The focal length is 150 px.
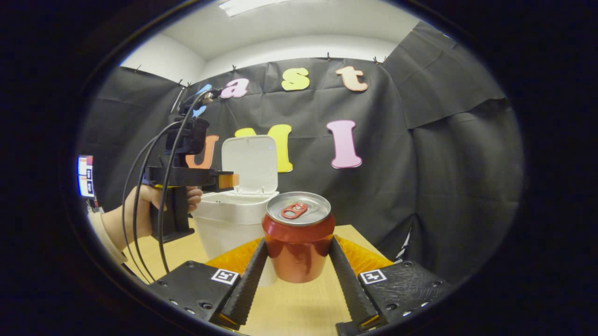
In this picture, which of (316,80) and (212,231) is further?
(316,80)

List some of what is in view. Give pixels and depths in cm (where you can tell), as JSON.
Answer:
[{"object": "lid", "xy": [250, 164], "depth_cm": 45.6}, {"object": "can", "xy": [298, 235], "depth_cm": 10.0}, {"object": "table", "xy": [289, 308]}, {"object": "bin", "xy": [234, 216], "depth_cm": 26.1}]

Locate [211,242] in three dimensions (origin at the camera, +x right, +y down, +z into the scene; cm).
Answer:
(-21.3, 19.3, 27.2)

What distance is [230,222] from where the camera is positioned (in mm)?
262

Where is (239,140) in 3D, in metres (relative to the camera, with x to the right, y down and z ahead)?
(-0.197, -0.114, 0.446)

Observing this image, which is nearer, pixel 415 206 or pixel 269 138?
pixel 269 138

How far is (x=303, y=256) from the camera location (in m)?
0.105

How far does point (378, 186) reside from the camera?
2.443ft

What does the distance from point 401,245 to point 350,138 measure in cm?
86.6

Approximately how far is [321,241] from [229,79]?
135.2cm

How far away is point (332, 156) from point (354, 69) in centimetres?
75.8

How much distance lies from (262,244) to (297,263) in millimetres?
37

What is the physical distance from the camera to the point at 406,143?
27.69 inches

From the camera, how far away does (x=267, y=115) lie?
2.748ft

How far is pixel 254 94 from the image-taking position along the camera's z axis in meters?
0.859

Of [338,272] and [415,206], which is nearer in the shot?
[338,272]

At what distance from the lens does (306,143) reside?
0.806m

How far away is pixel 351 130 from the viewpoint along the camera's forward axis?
761 millimetres
